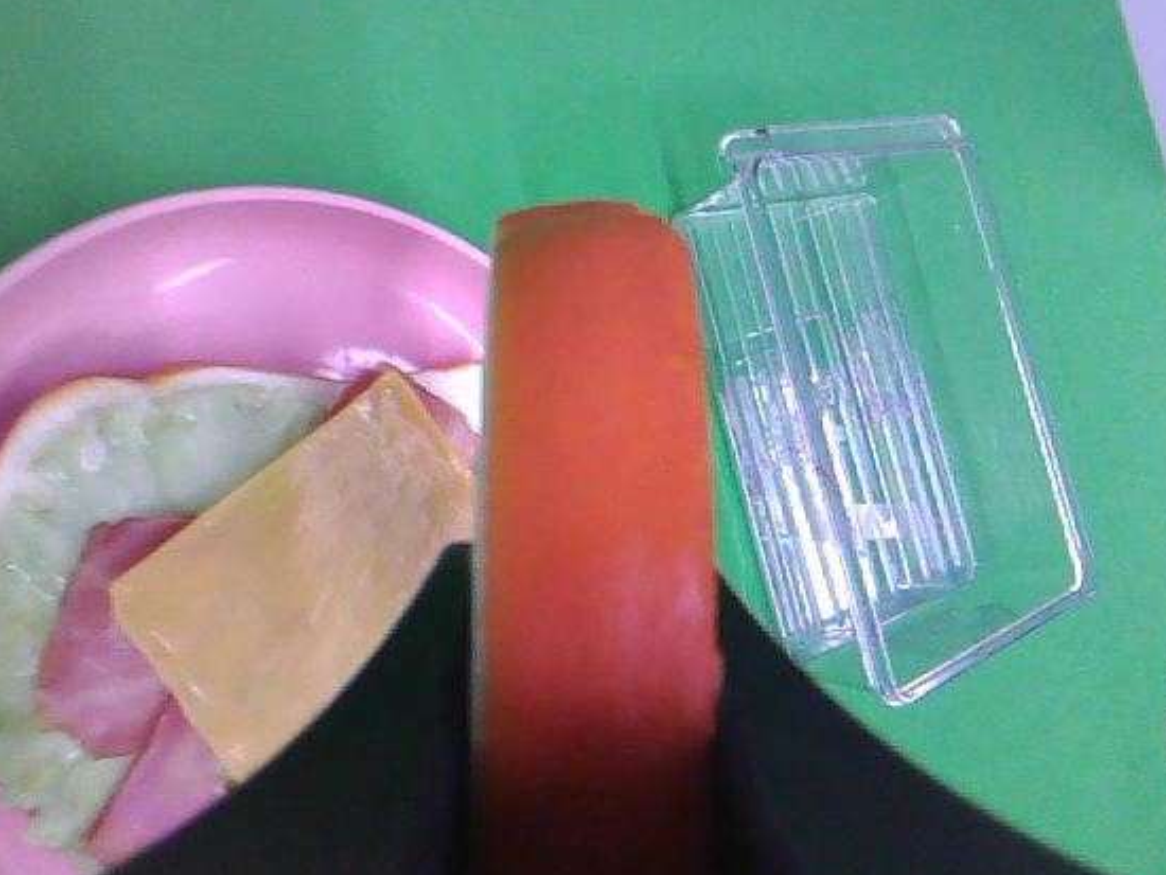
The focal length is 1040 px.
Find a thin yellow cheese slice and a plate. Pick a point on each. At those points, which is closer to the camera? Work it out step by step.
Thin yellow cheese slice: pixel (261, 609), depth ≈ 24.4 cm
Plate: pixel (261, 276), depth ≈ 28.6 cm
Comparison: 24.4 < 28.6
Closer to the camera: thin yellow cheese slice
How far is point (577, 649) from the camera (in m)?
0.082
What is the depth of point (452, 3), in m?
0.358
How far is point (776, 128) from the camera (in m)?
0.371
